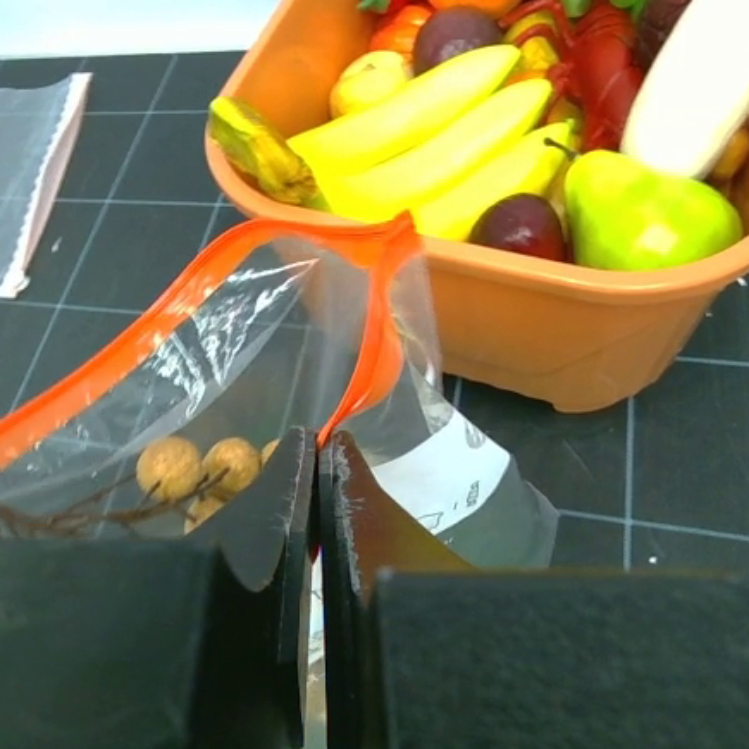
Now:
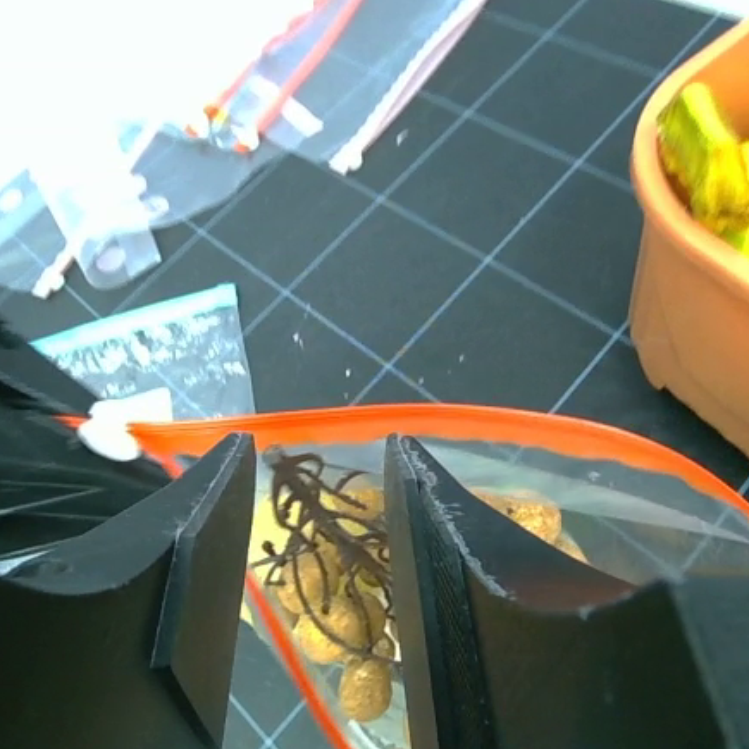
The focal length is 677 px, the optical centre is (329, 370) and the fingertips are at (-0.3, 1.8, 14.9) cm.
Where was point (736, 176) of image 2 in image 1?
[278, 152]
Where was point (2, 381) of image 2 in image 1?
out of view
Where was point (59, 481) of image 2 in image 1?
out of view
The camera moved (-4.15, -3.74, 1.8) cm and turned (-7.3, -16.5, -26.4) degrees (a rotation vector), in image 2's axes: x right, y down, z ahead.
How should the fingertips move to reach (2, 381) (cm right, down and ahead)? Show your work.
Same point in image 1: out of view, so can't triangulate
Depth ≈ 17.4 cm
Right of the camera = (x - centre x) · depth / focal length = (2 - 329) · 17.4 / 677 = -8.4 cm
Down from the camera = (y - centre y) · depth / focal length = (381 - 370) · 17.4 / 677 = 0.3 cm
Offset = (right, down, depth) - fingertips = (-8.4, 0.3, 17.4) - (-0.3, 1.8, 14.9) = (-8.1, -1.5, 2.5) cm
Is that point where the fingertips would close? no
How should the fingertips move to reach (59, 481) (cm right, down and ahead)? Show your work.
Same point in image 1: out of view, so can't triangulate
Depth ≈ 18.2 cm
Right of the camera = (x - centre x) · depth / focal length = (59 - 329) · 18.2 / 677 = -7.3 cm
Down from the camera = (y - centre y) · depth / focal length = (481 - 370) · 18.2 / 677 = 3.0 cm
Offset = (right, down, depth) - fingertips = (-7.3, 3.0, 18.2) - (-0.3, 1.8, 14.9) = (-7.0, 1.2, 3.3) cm
Is that point where the fingertips would close? no
